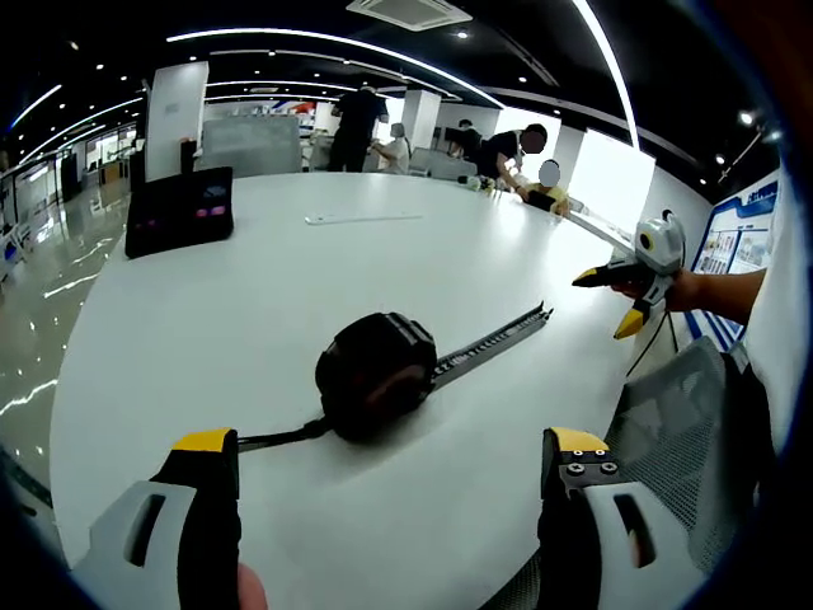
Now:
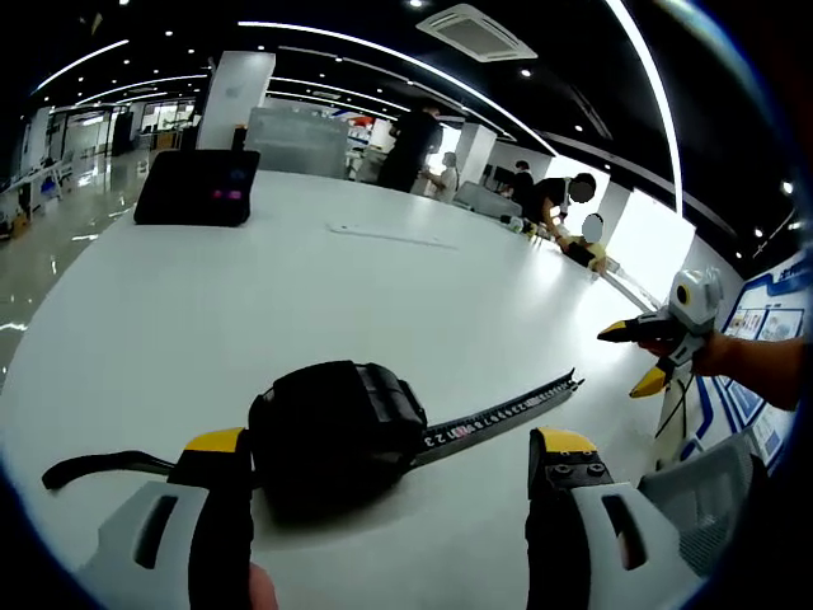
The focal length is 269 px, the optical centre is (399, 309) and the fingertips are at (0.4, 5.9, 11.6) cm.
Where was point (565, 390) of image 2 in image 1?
[539, 319]
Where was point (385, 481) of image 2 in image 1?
[413, 401]
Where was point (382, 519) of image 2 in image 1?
[411, 438]
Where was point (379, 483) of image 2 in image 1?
[409, 404]
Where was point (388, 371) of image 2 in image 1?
[402, 316]
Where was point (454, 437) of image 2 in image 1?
[455, 364]
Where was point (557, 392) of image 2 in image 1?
[531, 321]
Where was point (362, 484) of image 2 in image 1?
[399, 406]
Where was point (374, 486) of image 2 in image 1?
[406, 407]
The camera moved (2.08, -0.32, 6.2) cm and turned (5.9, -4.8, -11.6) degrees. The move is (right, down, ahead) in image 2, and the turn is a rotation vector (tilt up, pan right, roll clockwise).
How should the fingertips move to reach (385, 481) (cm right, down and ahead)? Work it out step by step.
Match in image 1: (413, 401)
Lens distortion: too large to triangulate
Depth: about 13.2 cm
Right of the camera: about -0.8 cm
Down from the camera: about 9.9 cm
Offset = (right, down, depth) - fingertips = (-0.8, 9.9, 13.2) - (0.4, 5.9, 11.6) = (-1.2, 4.0, 1.6) cm
If I closed now, would that point be between the fingertips? no
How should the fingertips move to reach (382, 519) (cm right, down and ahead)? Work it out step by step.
Match in image 1: (411, 438)
Lens distortion: too large to triangulate
Depth: about 12.5 cm
Right of the camera: about -1.0 cm
Down from the camera: about 12.6 cm
Offset = (right, down, depth) - fingertips = (-1.0, 12.6, 12.5) - (0.4, 5.9, 11.6) = (-1.4, 6.7, 0.9) cm
If I closed now, would that point be between the fingertips? no
